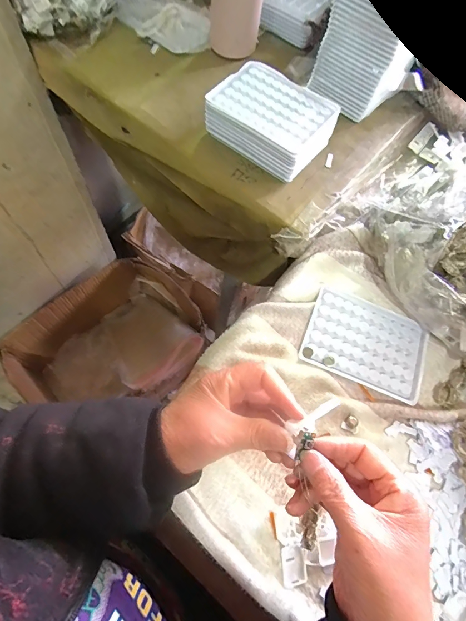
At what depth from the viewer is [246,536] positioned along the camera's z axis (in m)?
0.285

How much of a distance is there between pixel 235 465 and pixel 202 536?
61 millimetres

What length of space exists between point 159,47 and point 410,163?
402 mm

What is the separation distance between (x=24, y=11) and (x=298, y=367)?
0.565 m

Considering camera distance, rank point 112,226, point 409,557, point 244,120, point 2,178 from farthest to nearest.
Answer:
point 112,226 → point 2,178 → point 244,120 → point 409,557

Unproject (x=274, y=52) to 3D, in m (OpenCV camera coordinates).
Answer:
(0.069, -0.427, 0.568)

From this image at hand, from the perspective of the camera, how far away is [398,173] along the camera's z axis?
50.4 cm

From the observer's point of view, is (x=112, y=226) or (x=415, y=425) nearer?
(x=415, y=425)

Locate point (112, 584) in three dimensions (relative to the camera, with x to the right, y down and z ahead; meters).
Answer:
(-0.085, 0.193, 0.242)

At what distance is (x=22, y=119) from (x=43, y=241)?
243 millimetres

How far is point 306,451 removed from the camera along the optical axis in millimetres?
229

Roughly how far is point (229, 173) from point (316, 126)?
108 mm

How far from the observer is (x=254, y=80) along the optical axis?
1.350 ft

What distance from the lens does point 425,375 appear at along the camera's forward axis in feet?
1.206

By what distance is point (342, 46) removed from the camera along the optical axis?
1.400 feet

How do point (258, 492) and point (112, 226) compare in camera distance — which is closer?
point (258, 492)

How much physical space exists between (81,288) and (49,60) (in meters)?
0.483

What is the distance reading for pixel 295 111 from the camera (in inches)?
15.61

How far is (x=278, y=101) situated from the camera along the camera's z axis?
1.307ft

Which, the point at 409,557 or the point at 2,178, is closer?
the point at 409,557

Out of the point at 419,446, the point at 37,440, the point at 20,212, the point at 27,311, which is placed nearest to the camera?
the point at 37,440

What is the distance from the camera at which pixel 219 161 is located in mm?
413

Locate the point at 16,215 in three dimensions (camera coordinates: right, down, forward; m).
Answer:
(-0.386, -0.169, 0.612)
